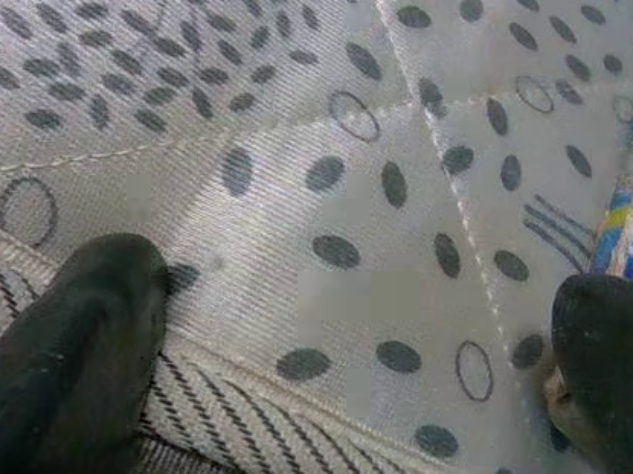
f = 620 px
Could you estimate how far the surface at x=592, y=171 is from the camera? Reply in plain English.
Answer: Estimated at 0.142 m.
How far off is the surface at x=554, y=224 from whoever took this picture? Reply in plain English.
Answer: Estimated at 0.132 m.
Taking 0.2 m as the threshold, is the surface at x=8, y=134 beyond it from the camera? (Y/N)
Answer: N
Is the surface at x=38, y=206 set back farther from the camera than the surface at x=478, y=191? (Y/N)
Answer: N
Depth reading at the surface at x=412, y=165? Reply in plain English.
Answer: Maybe 0.121 m.
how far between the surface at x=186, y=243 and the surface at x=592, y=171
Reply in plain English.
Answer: 0.095 m
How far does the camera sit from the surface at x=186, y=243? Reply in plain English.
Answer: Around 0.102 m.
